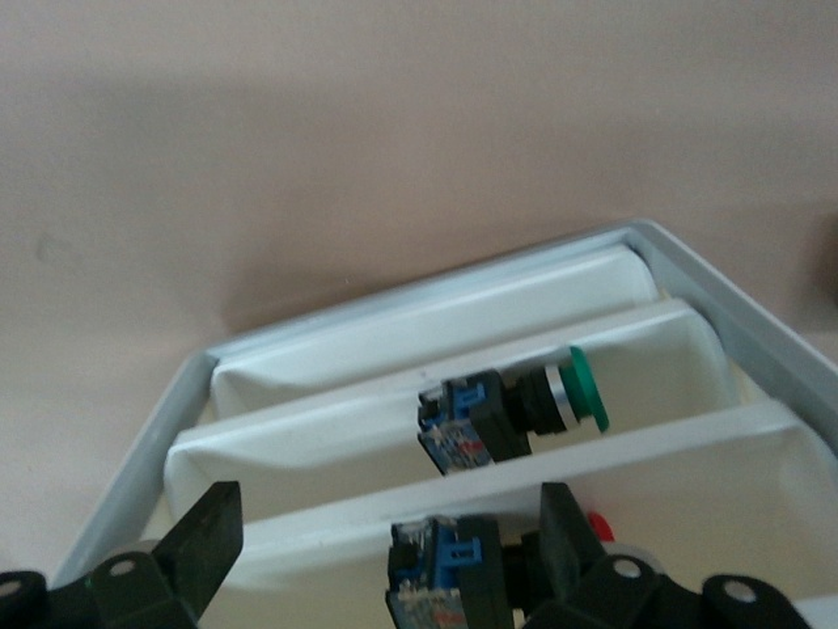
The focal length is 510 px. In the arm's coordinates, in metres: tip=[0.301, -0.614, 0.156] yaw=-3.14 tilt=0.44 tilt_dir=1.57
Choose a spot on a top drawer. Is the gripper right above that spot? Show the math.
Top drawer: pixel (432, 326)
Going straight down, the gripper lands at: (399, 369)
Error right in the image ≈ 0.017 m
Error up in the image ≈ -0.015 m, after correcting for the viewing angle (in raw pixels, the point is above the landing spot)
Image right, in the arm's axes = (cos(yaw), sin(yaw)) = (cos(-3.14), sin(-3.14)) = (-1.000, -0.002)
Image up, in the arm's axes = (-sin(yaw), cos(yaw)) = (0.002, -1.000)
Move = error right × image right + error up × image up = 0.017 × (-1.000, -0.002) + (-0.015) × (0.002, -1.000) = (-0.017, 0.015) m
Target = tip + move = (0.301, -0.614) + (-0.017, 0.015) = (0.284, -0.599) m
Length of the move = √((-0.017)² + 0.015²) = 0.023 m
Lined up (within 0.02 m)? 0.023 ≥ 0.02, so no
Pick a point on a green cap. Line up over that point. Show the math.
Green cap: pixel (578, 391)
Going straight down, the gripper lands at: (399, 369)
Error right in the image ≈ 0.074 m
Error up in the image ≈ 0.007 m, after correcting for the viewing angle (in raw pixels, the point is below the landing spot)
Image right, in the arm's axes = (cos(yaw), sin(yaw)) = (cos(-3.14), sin(-3.14)) = (-1.000, -0.002)
Image up, in the arm's axes = (-sin(yaw), cos(yaw)) = (0.002, -1.000)
Move = error right × image right + error up × image up = 0.074 × (-1.000, -0.002) + 0.007 × (0.002, -1.000) = (-0.074, -0.007) m
Target = tip + move = (0.301, -0.614) + (-0.074, -0.007) = (0.227, -0.621) m
Length of the move = √((-0.074)² + (-0.007)²) = 0.074 m
Lined up to begin with (within 0.02 m)? 0.074 ≥ 0.02, so no
